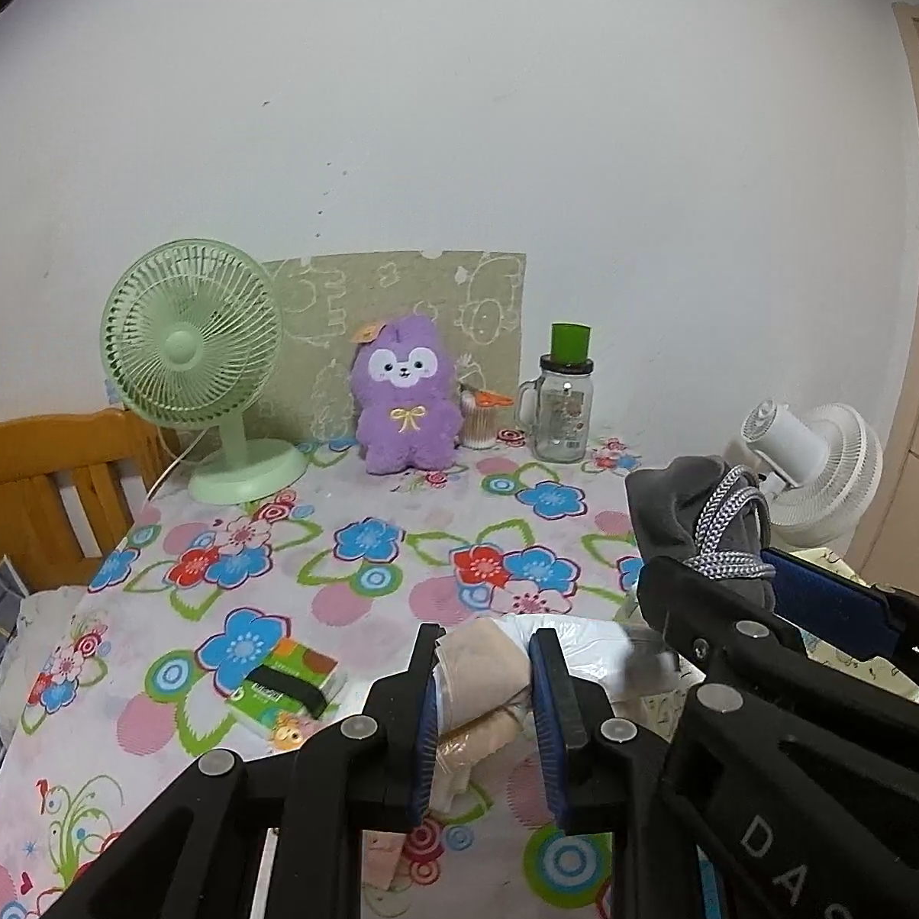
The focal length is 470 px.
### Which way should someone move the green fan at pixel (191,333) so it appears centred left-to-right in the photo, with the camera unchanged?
right

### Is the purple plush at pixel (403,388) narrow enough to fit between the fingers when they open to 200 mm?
yes

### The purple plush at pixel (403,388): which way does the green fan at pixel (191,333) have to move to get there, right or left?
right

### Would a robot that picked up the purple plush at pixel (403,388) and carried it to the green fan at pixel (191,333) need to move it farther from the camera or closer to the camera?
closer

